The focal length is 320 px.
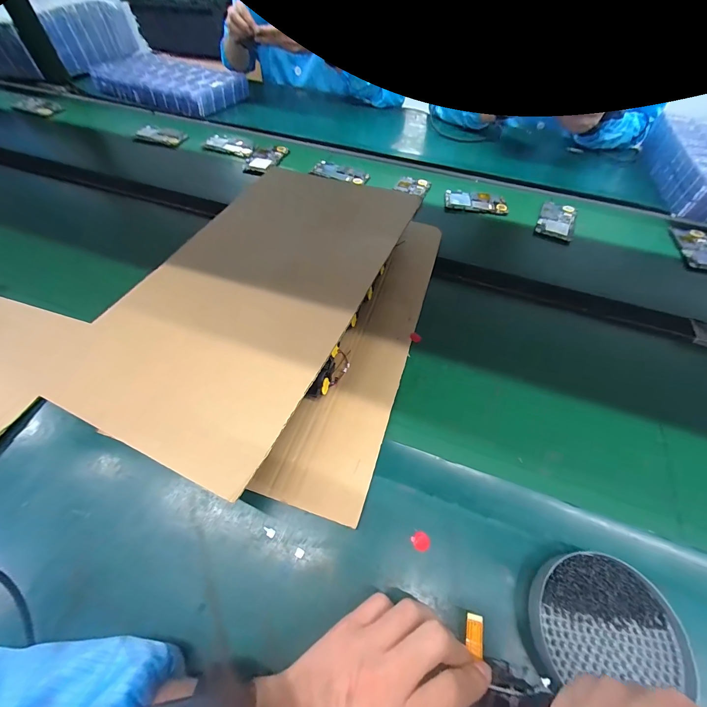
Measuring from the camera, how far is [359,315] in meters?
0.456

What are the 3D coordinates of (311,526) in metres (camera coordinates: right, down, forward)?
(-0.040, 0.168, 0.310)

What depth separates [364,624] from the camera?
23.8 centimetres

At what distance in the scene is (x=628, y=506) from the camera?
0.329 meters

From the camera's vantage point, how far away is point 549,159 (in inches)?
31.61

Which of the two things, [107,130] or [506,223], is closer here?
[506,223]

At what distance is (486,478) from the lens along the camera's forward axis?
337 millimetres

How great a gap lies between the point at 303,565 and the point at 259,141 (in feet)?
2.739

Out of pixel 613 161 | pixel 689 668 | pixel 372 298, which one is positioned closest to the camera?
pixel 689 668

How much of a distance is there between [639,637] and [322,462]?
30.1cm

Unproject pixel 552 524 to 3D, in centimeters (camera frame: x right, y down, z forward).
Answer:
(19.5, 16.7, 31.3)

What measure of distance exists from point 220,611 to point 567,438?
1.331ft

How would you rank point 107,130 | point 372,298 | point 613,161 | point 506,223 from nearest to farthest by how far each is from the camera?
point 372,298 → point 506,223 → point 107,130 → point 613,161

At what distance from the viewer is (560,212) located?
24.61 inches

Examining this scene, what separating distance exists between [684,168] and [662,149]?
0.117 m

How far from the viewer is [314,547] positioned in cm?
30.3

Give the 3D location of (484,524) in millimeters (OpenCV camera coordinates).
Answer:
(128, 168, 313)

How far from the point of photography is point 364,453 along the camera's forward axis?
346 mm

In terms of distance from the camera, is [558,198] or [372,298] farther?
[558,198]

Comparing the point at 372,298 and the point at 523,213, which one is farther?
the point at 523,213

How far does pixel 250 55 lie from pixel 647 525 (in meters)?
1.326

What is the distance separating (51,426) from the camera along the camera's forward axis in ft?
1.210

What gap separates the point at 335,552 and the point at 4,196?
67.4 cm
